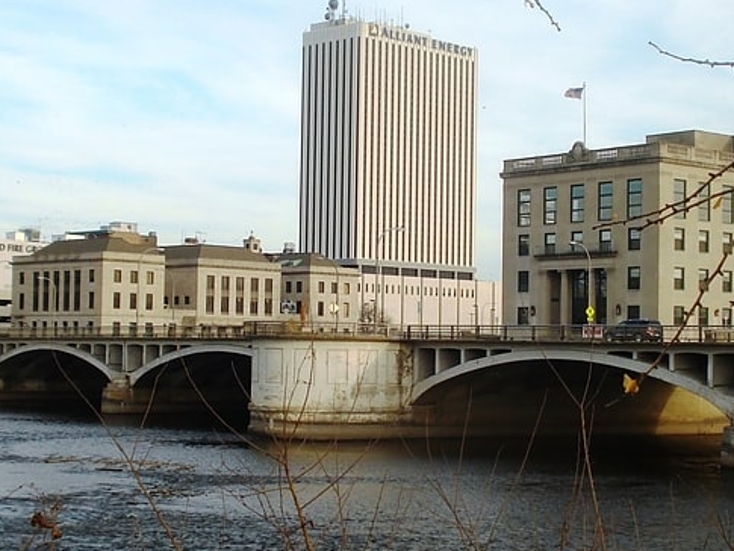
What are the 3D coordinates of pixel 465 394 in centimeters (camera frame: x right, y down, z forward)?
(533, 643, 7204)

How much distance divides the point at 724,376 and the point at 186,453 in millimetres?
24930

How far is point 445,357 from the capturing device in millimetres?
71731

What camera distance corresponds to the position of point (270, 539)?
3807 cm

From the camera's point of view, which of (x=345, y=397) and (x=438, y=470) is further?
(x=345, y=397)

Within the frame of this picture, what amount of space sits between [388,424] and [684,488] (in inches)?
856

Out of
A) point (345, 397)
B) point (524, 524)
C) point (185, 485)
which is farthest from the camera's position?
point (345, 397)

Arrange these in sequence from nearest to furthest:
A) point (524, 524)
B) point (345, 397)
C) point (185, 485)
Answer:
point (524, 524) < point (185, 485) < point (345, 397)

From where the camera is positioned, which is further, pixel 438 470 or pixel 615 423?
pixel 615 423

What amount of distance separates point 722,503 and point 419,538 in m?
12.5

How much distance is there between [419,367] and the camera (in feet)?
236

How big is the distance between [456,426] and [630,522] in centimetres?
3127

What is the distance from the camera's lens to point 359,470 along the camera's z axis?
182 ft

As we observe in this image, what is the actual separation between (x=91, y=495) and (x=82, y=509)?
3.52m

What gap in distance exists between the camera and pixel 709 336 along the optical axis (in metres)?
60.5

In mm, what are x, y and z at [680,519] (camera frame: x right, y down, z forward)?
(9998, 7807, 42157)

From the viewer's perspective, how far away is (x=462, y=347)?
6851 cm

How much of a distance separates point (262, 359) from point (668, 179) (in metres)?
26.7

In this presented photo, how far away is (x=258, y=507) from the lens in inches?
1675

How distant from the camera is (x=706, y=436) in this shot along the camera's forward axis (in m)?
75.9

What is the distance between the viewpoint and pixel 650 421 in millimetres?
74845

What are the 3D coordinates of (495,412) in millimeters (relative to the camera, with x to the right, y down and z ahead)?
(7035, 7495, 72708)
